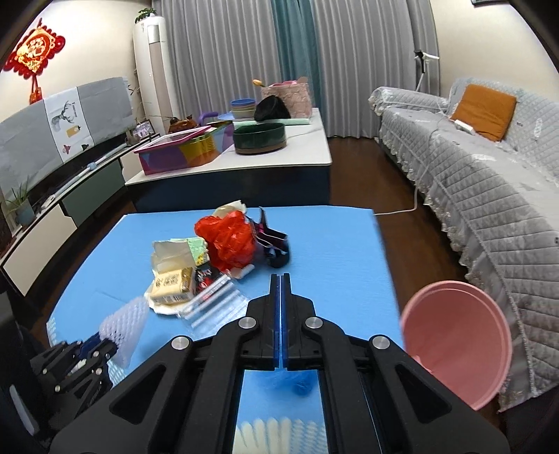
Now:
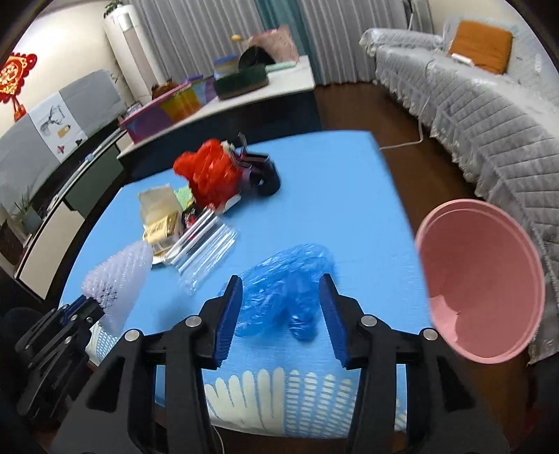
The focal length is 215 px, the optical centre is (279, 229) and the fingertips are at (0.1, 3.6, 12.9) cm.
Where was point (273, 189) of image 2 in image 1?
[284, 262]
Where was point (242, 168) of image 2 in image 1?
[261, 241]
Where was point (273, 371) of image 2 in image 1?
[280, 420]
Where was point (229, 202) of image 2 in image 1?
[244, 269]
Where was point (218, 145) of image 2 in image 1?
[242, 217]
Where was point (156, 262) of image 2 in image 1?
[168, 313]
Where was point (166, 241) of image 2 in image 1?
[180, 295]
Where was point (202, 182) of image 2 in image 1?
[223, 250]
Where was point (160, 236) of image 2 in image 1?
[175, 291]
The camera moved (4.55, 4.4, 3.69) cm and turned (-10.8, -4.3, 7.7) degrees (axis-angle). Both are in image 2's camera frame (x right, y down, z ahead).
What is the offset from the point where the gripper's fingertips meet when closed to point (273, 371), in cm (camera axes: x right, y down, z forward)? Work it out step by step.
Same point in image 1: (280, 420)
Lens distortion: too large to triangulate
Depth by eye ~ 15.8 cm
Right of the camera ~ -0.6 cm
Down from the camera ~ 12.4 cm
Offset = (right, down, depth) - fingertips = (-0.6, 12.4, 15.8) - (0.1, 3.6, 12.9) = (-0.7, 8.8, 2.9) cm
Between the fingers? no
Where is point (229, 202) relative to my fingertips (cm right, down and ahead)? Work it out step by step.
Same point in image 1: (244, 269)
Lens distortion: small
Without the rotation = (244, 269) rotated by (10.8, 4.3, -7.7) degrees = (264, 231)
Disparity in x = 264 - 229 = 35 px
Pixels from centre = 264 - 279 = -15 px
Depth = (focal length * move right - pixels from centre * move ahead) / disparity = (215 * 4.55 - (-15) * 3.69) / 35 = (978.25 - (-55.35)) / 35 = 1033.6 / 35 = 29.5 cm
Right of the camera ~ -7.0 cm
Down from the camera ~ -3.8 cm
Offset = (right, down, depth) - fingertips = (-7.0, -3.8, 29.5) - (0.1, 3.6, 12.9) = (-7.1, -7.4, 16.6) cm
Between the fingers? no
